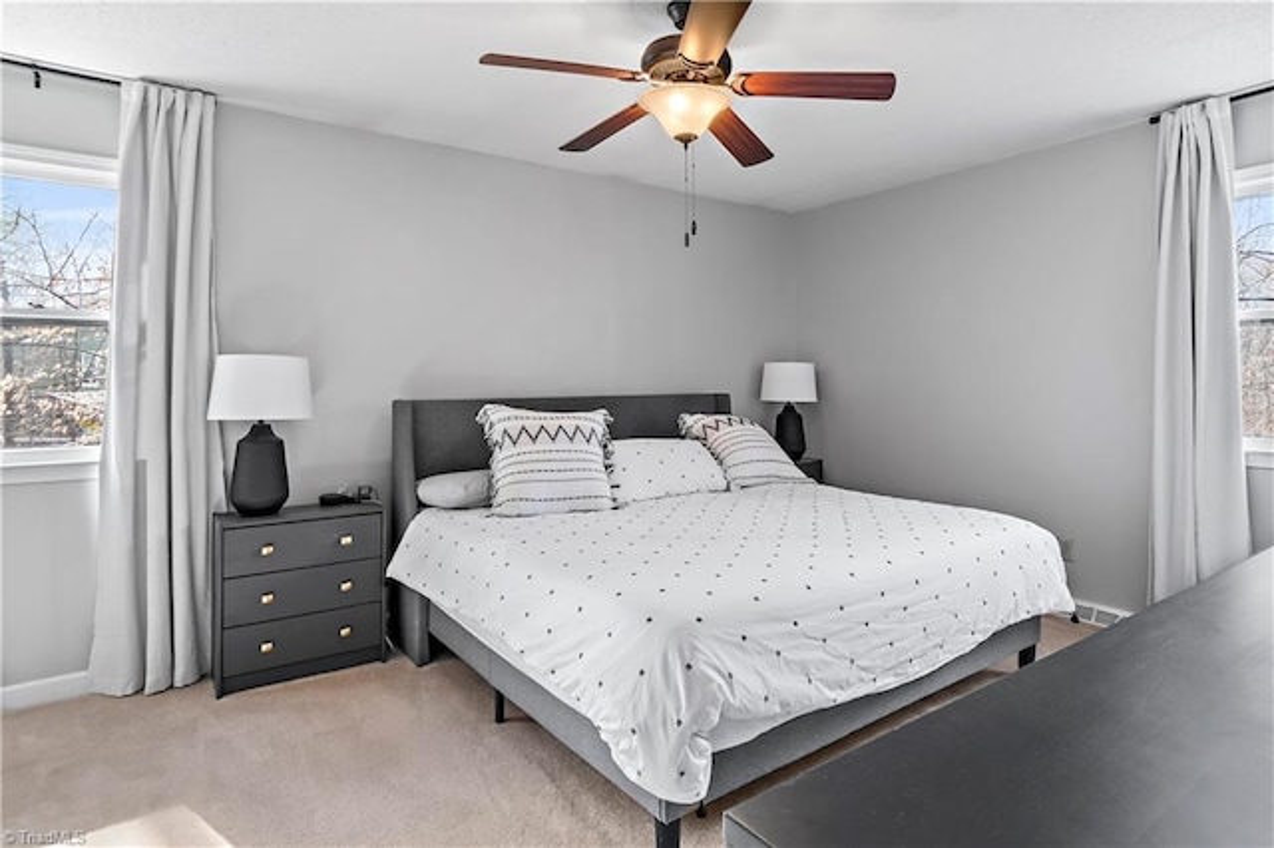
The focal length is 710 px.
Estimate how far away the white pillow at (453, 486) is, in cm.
342.0
